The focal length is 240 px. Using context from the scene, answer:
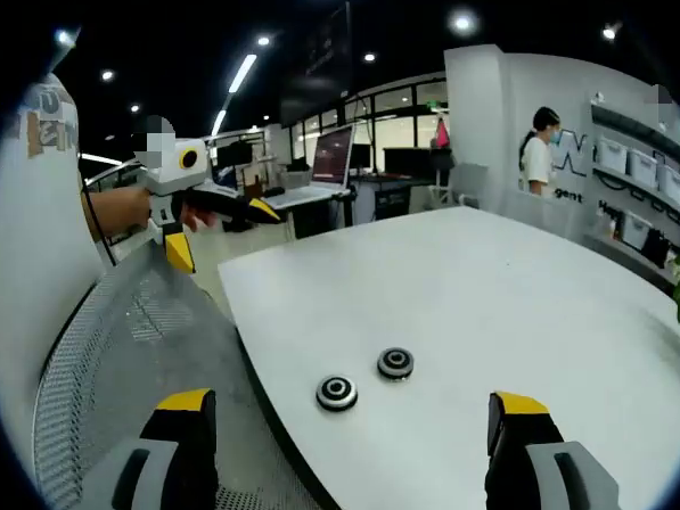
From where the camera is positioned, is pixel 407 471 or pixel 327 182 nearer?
pixel 407 471

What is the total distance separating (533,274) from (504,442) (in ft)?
1.708

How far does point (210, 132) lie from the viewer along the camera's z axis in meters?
4.074

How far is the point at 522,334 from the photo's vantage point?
0.866ft

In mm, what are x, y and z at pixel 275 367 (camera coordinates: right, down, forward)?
(-80, 134, 262)

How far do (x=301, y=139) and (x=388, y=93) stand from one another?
2047 millimetres

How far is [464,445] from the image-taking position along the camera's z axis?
5.80 inches

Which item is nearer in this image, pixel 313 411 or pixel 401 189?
pixel 313 411

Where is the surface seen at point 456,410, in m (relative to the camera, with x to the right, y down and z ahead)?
(0.117, 0.156, 0.185)

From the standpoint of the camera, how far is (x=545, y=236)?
636mm

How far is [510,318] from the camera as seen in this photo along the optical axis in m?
0.299

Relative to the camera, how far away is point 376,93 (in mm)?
3273

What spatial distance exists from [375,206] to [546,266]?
1.731m

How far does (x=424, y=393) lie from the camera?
0.698ft

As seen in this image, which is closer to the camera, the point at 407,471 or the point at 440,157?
the point at 407,471

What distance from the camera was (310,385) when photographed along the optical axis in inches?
9.30

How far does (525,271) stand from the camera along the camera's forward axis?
1.396 feet

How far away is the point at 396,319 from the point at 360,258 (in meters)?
0.208

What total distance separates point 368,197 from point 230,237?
195.1 cm

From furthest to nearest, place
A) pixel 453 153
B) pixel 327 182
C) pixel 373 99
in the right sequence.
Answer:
pixel 373 99
pixel 453 153
pixel 327 182

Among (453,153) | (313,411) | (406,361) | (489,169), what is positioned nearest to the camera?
(313,411)

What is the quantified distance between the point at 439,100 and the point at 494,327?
10.672 ft

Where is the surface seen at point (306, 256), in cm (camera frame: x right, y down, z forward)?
(-7.5, 0.4, 54.6)
